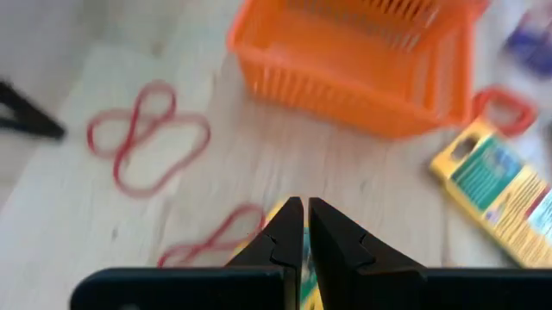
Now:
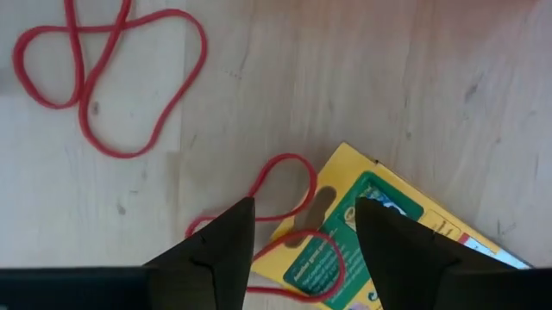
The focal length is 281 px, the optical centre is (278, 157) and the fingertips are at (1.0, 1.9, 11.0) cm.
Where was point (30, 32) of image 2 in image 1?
[106, 116]
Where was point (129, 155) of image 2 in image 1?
[138, 193]
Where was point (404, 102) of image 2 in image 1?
[323, 186]
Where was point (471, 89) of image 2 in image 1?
[363, 183]
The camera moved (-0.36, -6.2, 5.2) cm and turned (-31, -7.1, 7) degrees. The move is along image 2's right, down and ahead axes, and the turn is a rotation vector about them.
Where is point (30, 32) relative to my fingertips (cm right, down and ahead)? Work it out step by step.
Match in image 1: (106, 116)
Lens distortion: small
With the camera's turn undone = (106, 116) rotated by (31, 7.1, -7) degrees = (103, -35)
Disparity in x = 103 − 30 = 73 px
Pixels from centre = 103 − 278 = -175 px
Depth = (focal length × move right − pixels from centre × move ahead) / disparity = (281 × (-0.36) − (-175) × 5.2) / 73 = (-101.16 − (-910)) / 73 = 808.84 / 73 = 11.1 cm
Right of the camera = (x − centre x) × depth / focal length = (30 − 278) × 11.1 / 281 = -9.8 cm
Down from the camera = (y − centre y) × depth / focal length = (32 − 157) × 11.1 / 281 = -4.9 cm
Offset = (right, down, depth) − fingertips = (-9.8, -4.9, 11.1) − (1.0, 1.9, 11.0) = (-10.8, -6.8, 0.1) cm
Would closing now pinch that exact spot? no
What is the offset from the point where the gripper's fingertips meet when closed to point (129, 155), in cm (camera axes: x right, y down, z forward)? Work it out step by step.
Match in image 1: (138, 193)
Lens distortion: small
With the camera's turn undone = (138, 193) rotated by (31, 7.1, -7) degrees = (168, 52)
Disparity in y = 52 − 155 = -103 px
Pixels from centre = 52 − 157 = -105 px
Depth = (focal length × move down − pixels from centre × move ahead) / disparity = (281 × (-6.2) − (-105) × 5.2) / (-103) = (-1742.2 − (-546)) / (-103) = -1196.2 / (-103) = 11.6 cm
Right of the camera = (x − centre x) × depth / focal length = (129 − 278) × 11.6 / 281 = -6.2 cm
Down from the camera = (y − centre y) × depth / focal length = (155 − 157) × 11.6 / 281 = -0.1 cm
Offset = (right, down, depth) − fingertips = (-6.2, -0.1, 11.6) − (1.0, 1.9, 11.0) = (-7.2, -2.0, 0.6) cm
Would closing now pinch that exact spot? no
